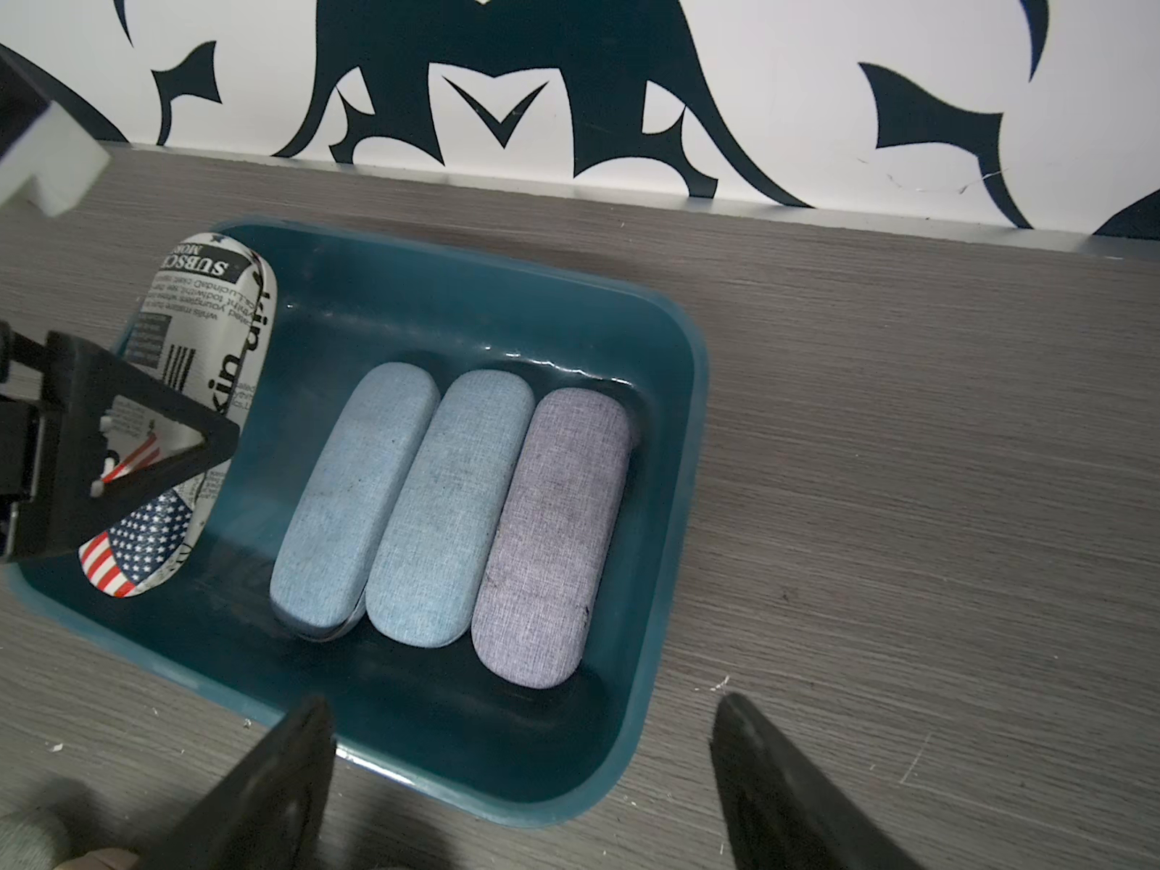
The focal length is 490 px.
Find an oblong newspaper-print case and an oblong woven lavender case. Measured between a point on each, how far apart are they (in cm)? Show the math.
Oblong newspaper-print case: at (207, 316), depth ≈ 23.6 cm
Oblong woven lavender case: at (549, 533), depth ≈ 25.3 cm
Difference across the image ≈ 19.5 cm
Depth difference = 25.3 − 23.6 = 1.7 cm
Distance = √(difference across the image² + depth difference²) = √(19.5² + 1.7²) = 19.6 cm
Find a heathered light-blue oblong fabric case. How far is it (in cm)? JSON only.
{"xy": [349, 496], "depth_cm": 28.1}
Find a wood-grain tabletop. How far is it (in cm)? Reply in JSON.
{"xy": [914, 452], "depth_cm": 29.4}
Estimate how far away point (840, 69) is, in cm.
31.0
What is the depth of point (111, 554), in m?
0.208
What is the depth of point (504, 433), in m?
0.277
